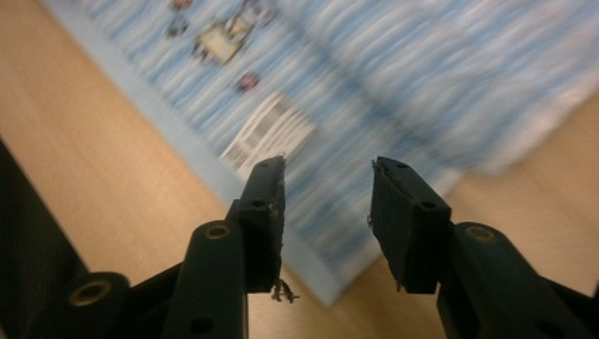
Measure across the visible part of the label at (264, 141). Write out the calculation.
True span ≈ 4.3 cm
Endpoints: (235, 171), (297, 109)
Span in the image = √((297 − 235)² + (171 − 109)²) = 88 px
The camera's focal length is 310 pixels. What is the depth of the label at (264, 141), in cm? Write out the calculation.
Distance from the camera = focal length × true span / span in the image = 310 × 4.3 / 88 = 15.1 cm
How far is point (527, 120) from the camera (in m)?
0.146
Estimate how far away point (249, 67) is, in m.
0.160
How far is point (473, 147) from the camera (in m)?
0.144
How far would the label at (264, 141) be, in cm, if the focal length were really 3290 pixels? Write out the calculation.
Distance from the camera = focal length × true span / span in the image = 3290 × 4.3 / 88 = 160.8 cm
